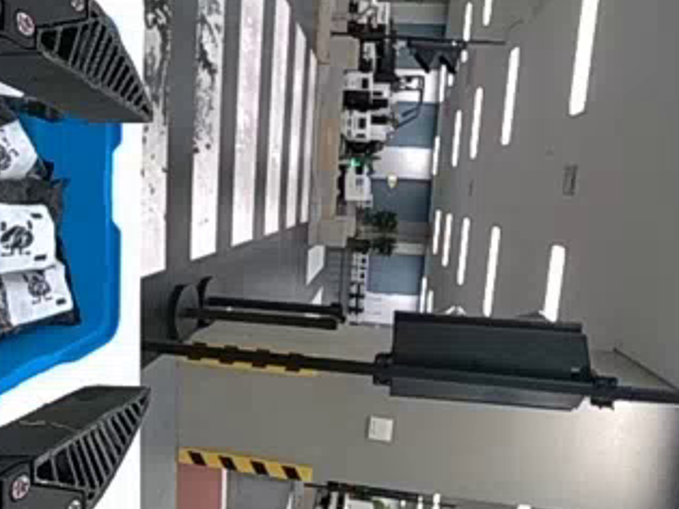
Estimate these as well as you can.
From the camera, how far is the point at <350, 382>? 2.53m
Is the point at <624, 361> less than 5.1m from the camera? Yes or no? Yes
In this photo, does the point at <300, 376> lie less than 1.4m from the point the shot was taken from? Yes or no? No
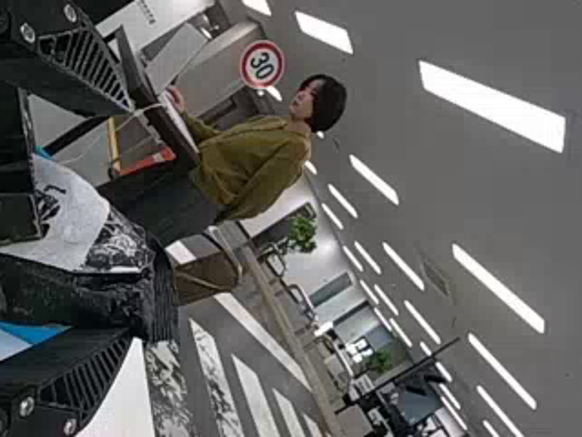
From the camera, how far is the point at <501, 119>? 2.68m
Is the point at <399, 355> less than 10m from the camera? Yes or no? Yes
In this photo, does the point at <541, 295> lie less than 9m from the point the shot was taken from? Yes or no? Yes
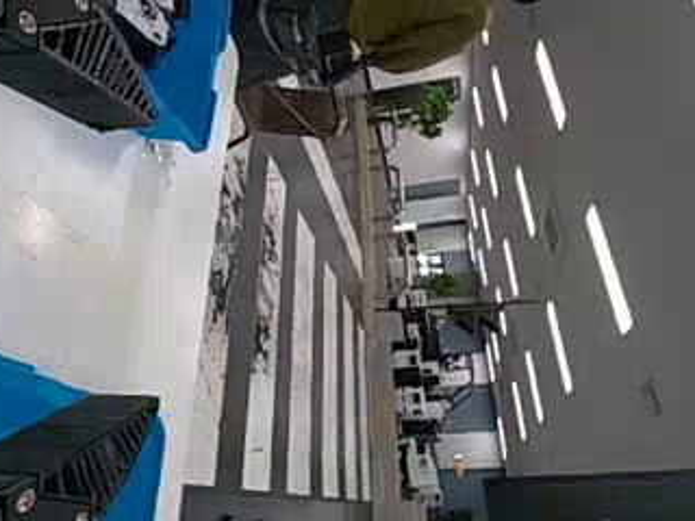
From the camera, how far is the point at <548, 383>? 7.25m
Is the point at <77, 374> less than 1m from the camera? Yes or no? Yes
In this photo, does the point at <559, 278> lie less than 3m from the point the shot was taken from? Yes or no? No
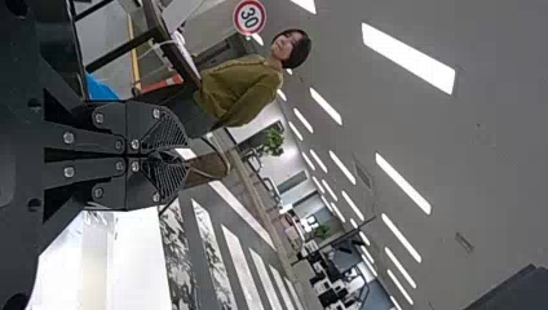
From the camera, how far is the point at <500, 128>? 2.20m
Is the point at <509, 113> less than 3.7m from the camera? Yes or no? Yes
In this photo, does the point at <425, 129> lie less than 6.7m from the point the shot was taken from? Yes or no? Yes
